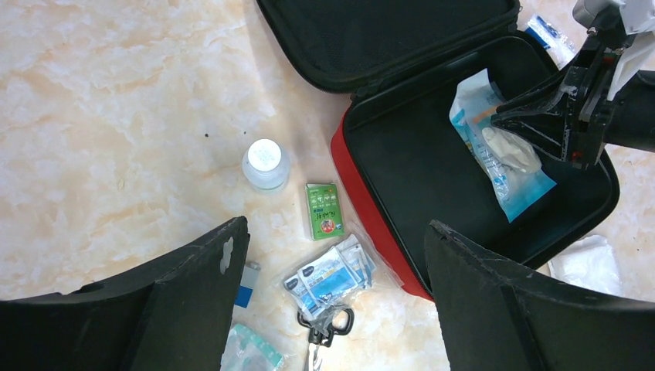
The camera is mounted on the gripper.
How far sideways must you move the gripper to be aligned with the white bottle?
Left by 5.7 cm.
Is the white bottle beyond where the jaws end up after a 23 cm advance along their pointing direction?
No.
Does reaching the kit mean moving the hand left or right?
Right.
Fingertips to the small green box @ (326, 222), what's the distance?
Roughly 22.0 cm.
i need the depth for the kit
Roughly 33.2 cm.
